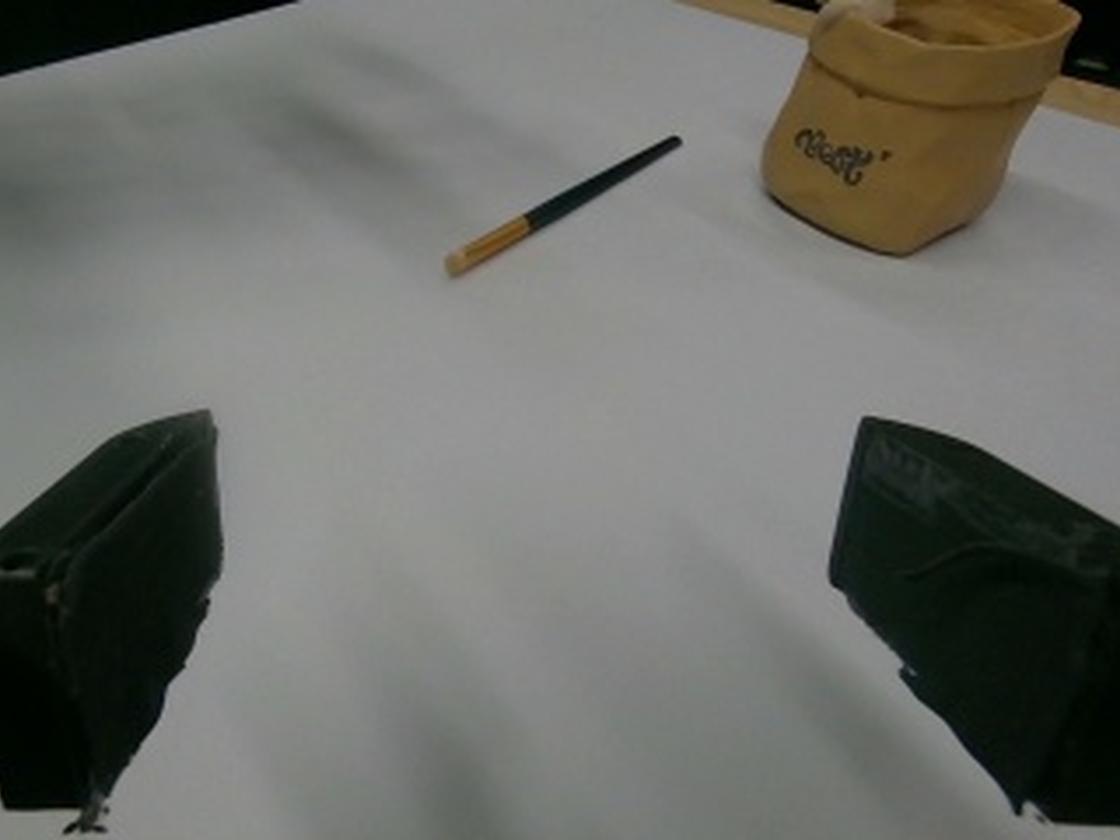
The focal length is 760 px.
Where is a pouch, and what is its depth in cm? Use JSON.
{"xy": [915, 131], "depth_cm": 25.5}
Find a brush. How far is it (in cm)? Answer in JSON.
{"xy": [568, 208], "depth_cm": 32.5}
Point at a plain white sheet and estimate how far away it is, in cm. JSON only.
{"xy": [411, 526], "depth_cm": 21.4}
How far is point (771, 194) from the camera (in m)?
0.325
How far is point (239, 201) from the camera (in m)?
0.357
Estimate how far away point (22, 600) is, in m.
0.061
